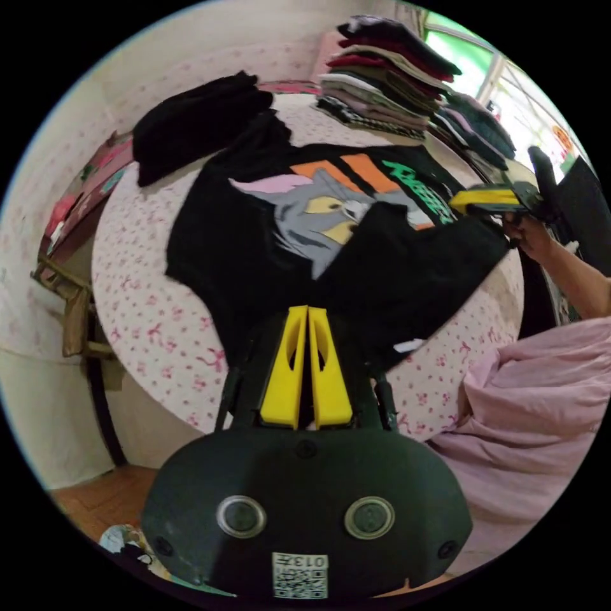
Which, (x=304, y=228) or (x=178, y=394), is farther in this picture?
(x=304, y=228)

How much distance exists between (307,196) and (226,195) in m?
0.138

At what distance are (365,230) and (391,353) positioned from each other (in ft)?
0.582

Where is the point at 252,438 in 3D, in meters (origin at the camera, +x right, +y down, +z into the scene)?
(-0.018, 0.041, 0.048)

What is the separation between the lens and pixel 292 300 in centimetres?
22.1

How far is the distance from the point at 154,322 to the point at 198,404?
13.3cm

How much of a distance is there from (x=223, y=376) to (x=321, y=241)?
0.730 feet

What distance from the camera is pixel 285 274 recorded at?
0.755 feet

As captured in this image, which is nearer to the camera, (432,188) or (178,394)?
(178,394)

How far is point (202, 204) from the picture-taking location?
24.6cm

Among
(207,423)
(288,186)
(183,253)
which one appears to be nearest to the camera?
(207,423)

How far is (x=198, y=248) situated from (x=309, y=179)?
230mm

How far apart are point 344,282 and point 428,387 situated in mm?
191

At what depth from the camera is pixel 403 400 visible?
0.200 metres

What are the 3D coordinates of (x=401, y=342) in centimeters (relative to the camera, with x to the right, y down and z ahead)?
(12.1, 4.1, 21.1)

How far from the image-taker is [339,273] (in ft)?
0.751

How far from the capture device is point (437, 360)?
0.712ft

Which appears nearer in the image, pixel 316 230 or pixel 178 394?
pixel 178 394

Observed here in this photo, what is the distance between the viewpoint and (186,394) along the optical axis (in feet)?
0.602

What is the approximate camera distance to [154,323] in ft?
0.662

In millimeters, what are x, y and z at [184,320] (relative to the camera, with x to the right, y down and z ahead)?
(-164, 13, 207)

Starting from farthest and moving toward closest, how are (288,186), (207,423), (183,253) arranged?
(288,186)
(183,253)
(207,423)

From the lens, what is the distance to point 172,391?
18.2 centimetres
